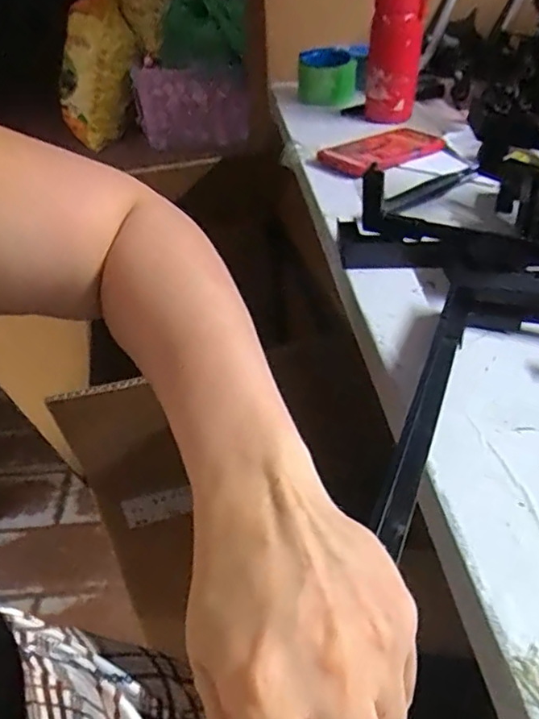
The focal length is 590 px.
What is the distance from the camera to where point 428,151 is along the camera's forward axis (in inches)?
29.83

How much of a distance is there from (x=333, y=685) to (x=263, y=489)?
75 mm

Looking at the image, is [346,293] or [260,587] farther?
[346,293]

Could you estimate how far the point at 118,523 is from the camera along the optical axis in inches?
30.73

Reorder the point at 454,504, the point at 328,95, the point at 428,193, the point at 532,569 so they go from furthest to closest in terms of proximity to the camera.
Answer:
1. the point at 328,95
2. the point at 428,193
3. the point at 454,504
4. the point at 532,569

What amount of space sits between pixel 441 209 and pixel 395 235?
148mm

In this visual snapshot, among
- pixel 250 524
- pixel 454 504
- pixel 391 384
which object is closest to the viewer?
pixel 250 524

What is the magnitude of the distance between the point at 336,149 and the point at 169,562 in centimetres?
58.0

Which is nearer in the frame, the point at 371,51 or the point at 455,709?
the point at 455,709

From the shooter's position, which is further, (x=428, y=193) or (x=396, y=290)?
(x=428, y=193)

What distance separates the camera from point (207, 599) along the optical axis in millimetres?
209

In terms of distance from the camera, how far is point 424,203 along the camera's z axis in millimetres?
631

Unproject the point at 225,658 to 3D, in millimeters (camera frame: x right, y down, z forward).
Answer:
(-14, 95, 189)

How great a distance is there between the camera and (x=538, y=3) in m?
0.97

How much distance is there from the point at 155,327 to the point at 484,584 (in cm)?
20.6

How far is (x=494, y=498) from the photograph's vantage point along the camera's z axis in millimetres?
320

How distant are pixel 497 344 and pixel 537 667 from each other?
0.785 feet

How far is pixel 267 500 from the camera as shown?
230 mm

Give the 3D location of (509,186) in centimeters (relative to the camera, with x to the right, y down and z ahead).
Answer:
(24.7, -17.8, 60.0)

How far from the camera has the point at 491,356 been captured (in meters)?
0.42

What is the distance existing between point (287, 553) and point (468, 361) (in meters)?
0.25

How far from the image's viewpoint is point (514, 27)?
1.07m

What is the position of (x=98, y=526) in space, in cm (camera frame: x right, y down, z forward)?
(-35.3, 34.6, 122.6)
